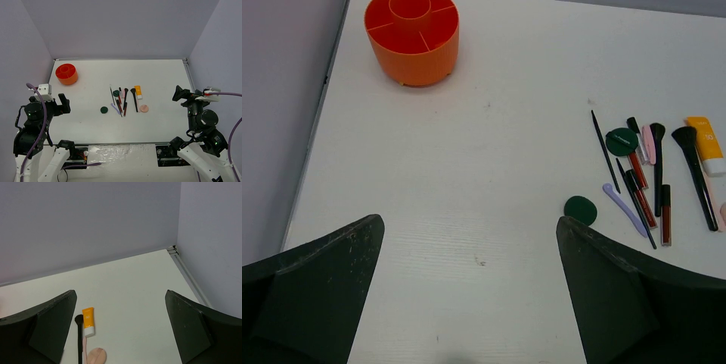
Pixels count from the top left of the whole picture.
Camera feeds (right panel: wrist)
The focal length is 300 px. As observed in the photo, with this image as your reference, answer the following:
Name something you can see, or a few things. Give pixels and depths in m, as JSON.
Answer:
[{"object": "green compact", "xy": [580, 209], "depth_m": 0.469}, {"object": "brush", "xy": [696, 174], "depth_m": 0.501}, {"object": "table", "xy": [469, 136], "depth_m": 0.503}, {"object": "holder", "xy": [412, 64], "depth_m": 0.459}, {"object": "makeup", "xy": [665, 216], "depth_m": 0.471}, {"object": "lilac stick", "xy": [624, 209], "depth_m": 0.476}]

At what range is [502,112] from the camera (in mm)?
523

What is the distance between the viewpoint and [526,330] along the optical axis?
0.412 meters

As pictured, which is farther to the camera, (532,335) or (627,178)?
(627,178)

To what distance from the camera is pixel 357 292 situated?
0.120 metres

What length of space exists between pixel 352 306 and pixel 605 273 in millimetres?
95

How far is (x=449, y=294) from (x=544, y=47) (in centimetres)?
48.6

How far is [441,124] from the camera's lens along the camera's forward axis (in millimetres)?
508

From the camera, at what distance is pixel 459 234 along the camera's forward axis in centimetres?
44.9

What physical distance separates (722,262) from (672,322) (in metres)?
0.533

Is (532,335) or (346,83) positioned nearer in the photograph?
(532,335)

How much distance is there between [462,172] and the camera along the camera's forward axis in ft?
1.581

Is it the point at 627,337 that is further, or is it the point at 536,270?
the point at 536,270

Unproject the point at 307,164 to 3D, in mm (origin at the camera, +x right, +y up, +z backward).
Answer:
(-277, 35, -469)

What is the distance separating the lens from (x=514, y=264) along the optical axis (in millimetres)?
440

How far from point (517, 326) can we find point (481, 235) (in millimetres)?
137

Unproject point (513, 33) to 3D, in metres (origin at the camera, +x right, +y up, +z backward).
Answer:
(0.064, 0.303, -0.584)

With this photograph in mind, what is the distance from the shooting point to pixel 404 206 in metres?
0.458
